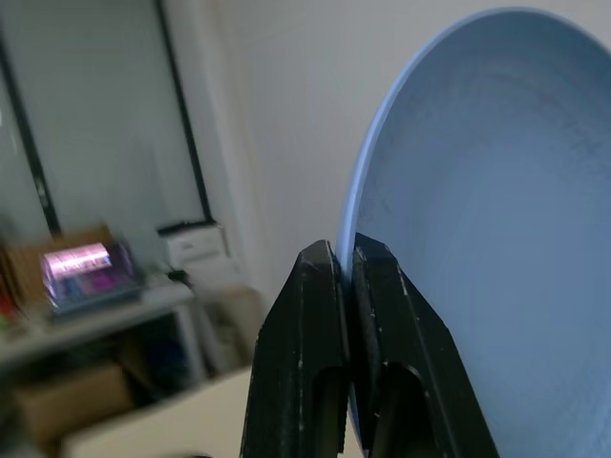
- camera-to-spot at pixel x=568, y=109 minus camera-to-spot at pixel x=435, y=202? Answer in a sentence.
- The camera's distance to the spot at pixel x=568, y=109 is greater than its distance to the spot at pixel x=435, y=202 by 1 inch.
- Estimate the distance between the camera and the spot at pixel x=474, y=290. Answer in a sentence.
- The z-distance from the camera to the spot at pixel x=474, y=290 is 5 inches.
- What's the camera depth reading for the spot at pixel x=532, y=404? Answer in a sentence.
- The distance between the lens and the spot at pixel x=532, y=404 is 5 inches.
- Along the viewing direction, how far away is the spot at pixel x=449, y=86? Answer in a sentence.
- Seen from the camera, the spot at pixel x=449, y=86 lies at a depth of 5 inches.
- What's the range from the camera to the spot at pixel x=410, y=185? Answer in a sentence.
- The camera is separated from the spot at pixel x=410, y=185 by 5 inches.
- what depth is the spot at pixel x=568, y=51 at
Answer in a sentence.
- Along the camera's viewing axis, the spot at pixel x=568, y=51 is 5 inches out.
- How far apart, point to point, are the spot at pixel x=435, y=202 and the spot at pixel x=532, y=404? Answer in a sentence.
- Measured point to point, the spot at pixel x=435, y=202 and the spot at pixel x=532, y=404 are 3 inches apart.
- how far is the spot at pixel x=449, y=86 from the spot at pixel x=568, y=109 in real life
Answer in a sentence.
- The distance from the spot at pixel x=568, y=109 to the spot at pixel x=449, y=86 is 3 inches.
